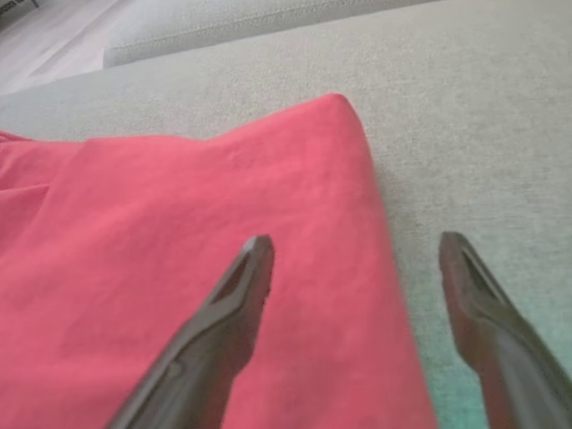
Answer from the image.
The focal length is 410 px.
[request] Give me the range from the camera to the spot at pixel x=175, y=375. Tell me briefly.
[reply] Approximately 74 mm.
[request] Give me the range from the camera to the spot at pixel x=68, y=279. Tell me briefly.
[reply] Approximately 147 mm.
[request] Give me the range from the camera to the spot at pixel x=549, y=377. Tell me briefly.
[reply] Approximately 60 mm.
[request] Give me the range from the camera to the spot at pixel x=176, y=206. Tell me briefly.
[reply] Approximately 140 mm.
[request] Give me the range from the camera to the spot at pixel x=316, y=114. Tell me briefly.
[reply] Approximately 153 mm.
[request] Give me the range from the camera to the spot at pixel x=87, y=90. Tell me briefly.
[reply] Approximately 372 mm.
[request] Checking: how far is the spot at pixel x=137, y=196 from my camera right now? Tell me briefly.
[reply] Roughly 150 mm from the viewpoint.
